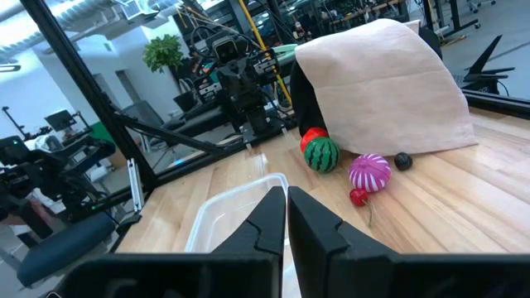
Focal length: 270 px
- Compared with the jaws, is the small red cherry at x=357, y=196 on the left or the right?
- right
- gripper to the small dark ball at x=402, y=161: go left or go right?
- right
- Sideways move to line up with the magenta striped ball at x=369, y=172, please.
- 13.1 centimeters right
- From the fingertips, how far forward (along the gripper axis) is the small dark ball at x=402, y=161?
- 26.4 centimeters
- What's the remaining forward stroke to the magenta striped ball at x=369, y=172?
- 23.5 centimeters
